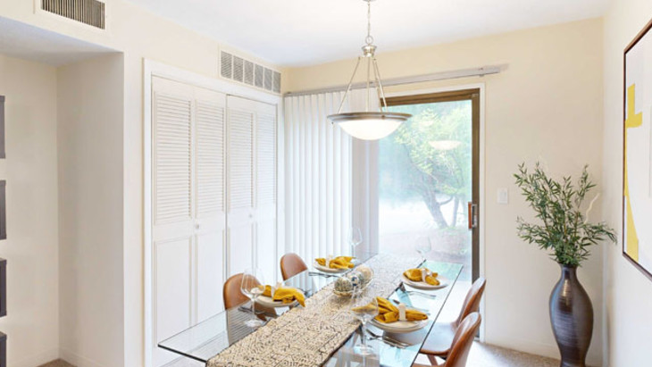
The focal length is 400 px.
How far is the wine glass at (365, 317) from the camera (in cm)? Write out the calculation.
Edge pixels: (364, 289), (364, 357)
True size ≈ 29.5 cm
Apparent size = 357 − 289 = 68 px
Distance = focal length × true size ÷ apparent size = 400 × 29.5 ÷ 68 = 173.5 cm
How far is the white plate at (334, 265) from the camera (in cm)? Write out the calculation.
Edge pixels: (315, 266), (355, 263)
True size ≈ 27.3 cm
Apparent size = √((355 − 315)² + (266 − 263)²) = 40 px
Distance = focal length × true size ÷ apparent size = 400 × 27.3 ÷ 40 = 273.0 cm
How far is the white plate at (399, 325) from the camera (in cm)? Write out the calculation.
Edge pixels: (370, 324), (427, 324)
True size ≈ 25.4 cm
Apparent size = 427 − 370 = 57 px
Distance = focal length × true size ÷ apparent size = 400 × 25.4 ÷ 57 = 178.2 cm
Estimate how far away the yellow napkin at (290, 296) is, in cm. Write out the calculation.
Edge pixels: (271, 293), (305, 297)
True size ≈ 17.8 cm
Apparent size = √((305 − 271)² + (297 − 293)²) = 34 px
Distance = focal length × true size ÷ apparent size = 400 × 17.8 ÷ 34 = 209.4 cm
